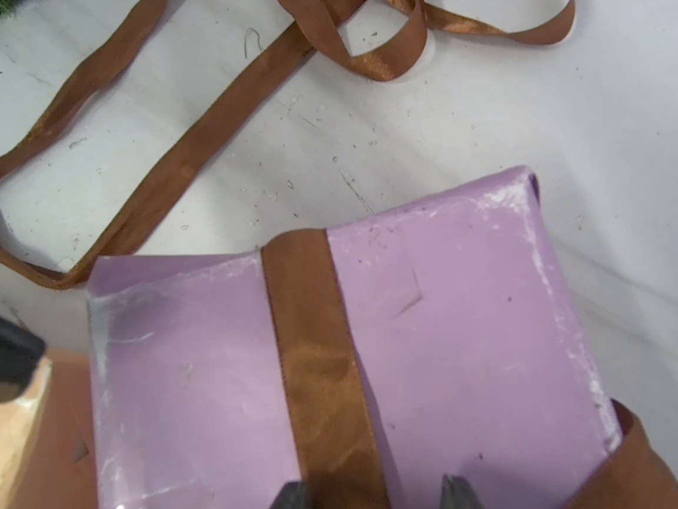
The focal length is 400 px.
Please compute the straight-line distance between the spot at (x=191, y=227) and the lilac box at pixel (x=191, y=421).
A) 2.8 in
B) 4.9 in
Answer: B
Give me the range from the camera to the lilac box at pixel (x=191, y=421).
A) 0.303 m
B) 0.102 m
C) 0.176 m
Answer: B
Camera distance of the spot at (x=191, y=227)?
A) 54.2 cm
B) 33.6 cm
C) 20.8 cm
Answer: C
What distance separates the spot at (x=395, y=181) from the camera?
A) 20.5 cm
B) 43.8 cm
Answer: A
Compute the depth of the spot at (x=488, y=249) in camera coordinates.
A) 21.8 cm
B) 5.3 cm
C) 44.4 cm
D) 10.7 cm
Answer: D
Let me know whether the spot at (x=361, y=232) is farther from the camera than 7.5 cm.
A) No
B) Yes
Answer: B
